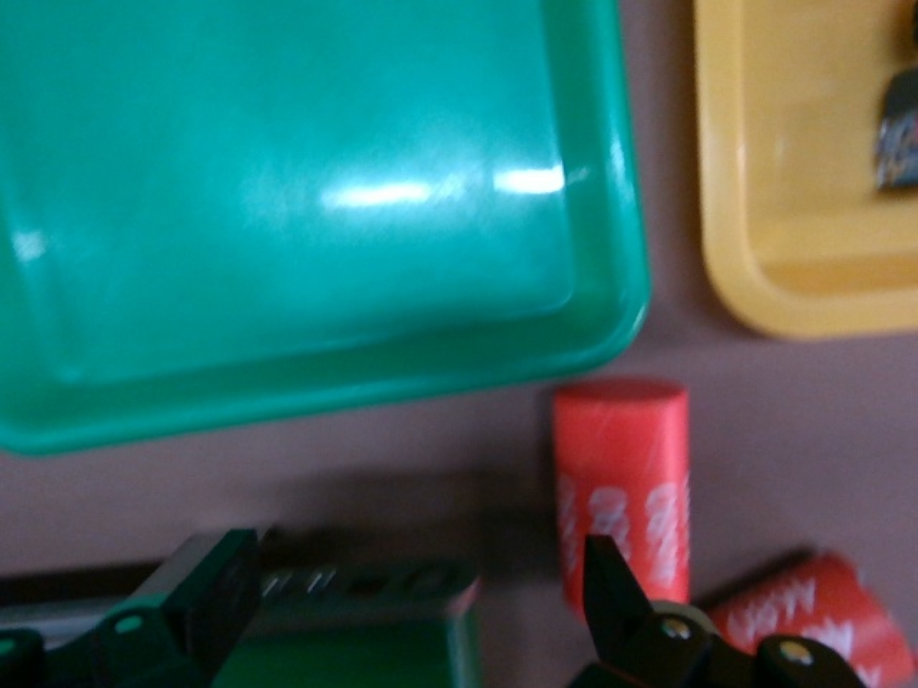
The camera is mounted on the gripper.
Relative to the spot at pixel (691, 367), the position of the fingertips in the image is lower.
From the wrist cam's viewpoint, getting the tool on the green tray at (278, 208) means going up.
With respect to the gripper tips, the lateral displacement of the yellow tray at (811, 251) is 0.143 metres right.
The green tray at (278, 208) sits 0.210 metres from the camera.
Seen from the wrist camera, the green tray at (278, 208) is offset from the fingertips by 0.058 metres left.
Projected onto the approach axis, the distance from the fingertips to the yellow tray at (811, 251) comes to 0.053 metres.
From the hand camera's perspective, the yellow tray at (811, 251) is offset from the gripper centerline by 0.090 metres up.
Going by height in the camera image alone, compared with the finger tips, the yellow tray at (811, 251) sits higher.
